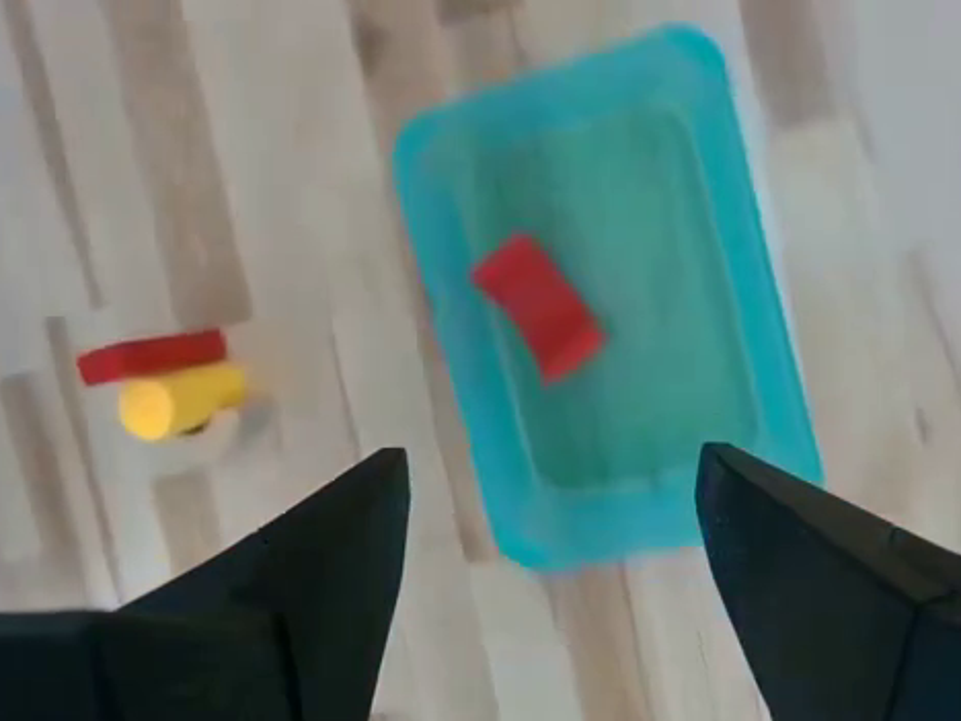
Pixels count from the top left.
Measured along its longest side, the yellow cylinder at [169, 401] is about 6.1 centimeters.
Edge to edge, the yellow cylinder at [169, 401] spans 2.9 centimeters.
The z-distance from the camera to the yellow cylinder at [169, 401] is 29.5 centimeters.
